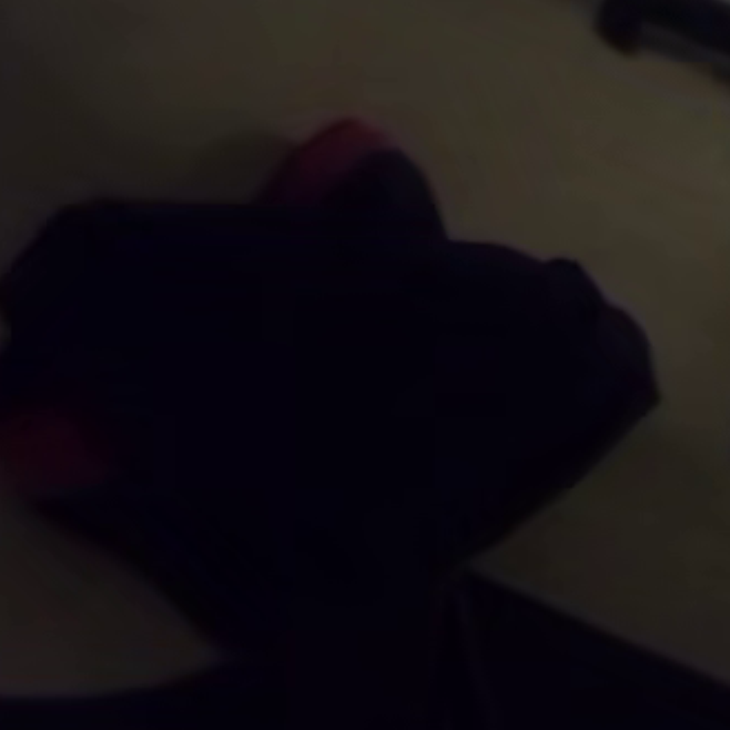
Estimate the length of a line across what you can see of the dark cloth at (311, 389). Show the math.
Actual span ≈ 15.6 cm
Opposite edges: (126, 204), (473, 551)
Apparent span = √((473 − 126)² + (551 − 204)²) = 491 px
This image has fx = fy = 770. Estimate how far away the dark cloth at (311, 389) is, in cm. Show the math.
Depth = focal length × actual span ÷ apparent span = 770 × 15.6 ÷ 491 = 24.5 cm
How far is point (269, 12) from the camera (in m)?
0.358
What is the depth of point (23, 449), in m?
0.186
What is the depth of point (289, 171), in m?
0.267
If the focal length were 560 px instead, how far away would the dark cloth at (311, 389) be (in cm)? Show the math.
Depth = focal length × actual span ÷ apparent span = 560 × 15.6 ÷ 491 = 17.8 cm
